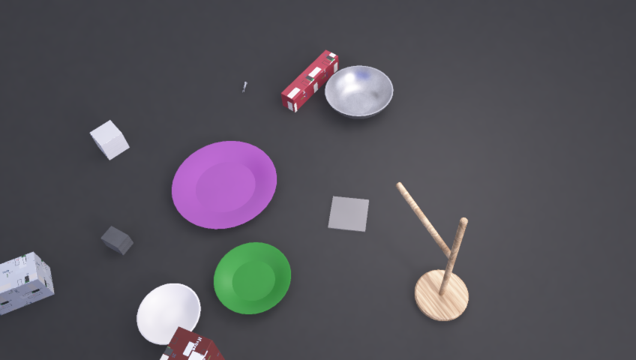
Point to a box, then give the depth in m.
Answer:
(310, 81), 1.435 m

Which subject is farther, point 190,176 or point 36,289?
point 190,176

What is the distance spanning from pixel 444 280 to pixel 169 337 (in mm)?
548

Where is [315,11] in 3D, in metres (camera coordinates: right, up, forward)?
(-0.008, 0.490, 1.654)

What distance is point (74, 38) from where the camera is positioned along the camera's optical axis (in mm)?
1649

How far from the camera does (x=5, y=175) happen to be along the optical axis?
1.383 meters

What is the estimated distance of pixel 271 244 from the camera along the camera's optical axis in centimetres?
123.4

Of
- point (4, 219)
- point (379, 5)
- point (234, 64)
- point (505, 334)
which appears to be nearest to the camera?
point (505, 334)

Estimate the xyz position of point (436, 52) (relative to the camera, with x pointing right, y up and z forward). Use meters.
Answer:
(0.318, 0.345, 1.533)

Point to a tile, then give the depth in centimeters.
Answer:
(349,214), 126.3 centimeters

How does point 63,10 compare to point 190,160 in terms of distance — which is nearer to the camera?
point 190,160

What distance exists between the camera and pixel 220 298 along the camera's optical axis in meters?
1.149

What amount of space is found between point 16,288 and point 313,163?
0.678m

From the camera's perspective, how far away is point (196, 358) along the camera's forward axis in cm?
80.4

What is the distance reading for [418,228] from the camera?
4.054 feet

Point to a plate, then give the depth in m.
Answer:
[224, 184], 1.325 m

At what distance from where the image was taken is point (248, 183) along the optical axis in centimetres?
132.3

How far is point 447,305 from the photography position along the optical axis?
1120mm

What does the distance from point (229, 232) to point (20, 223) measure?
1.602 feet

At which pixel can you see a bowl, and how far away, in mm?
(358, 91), 1462 mm

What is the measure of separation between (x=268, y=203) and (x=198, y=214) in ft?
0.520
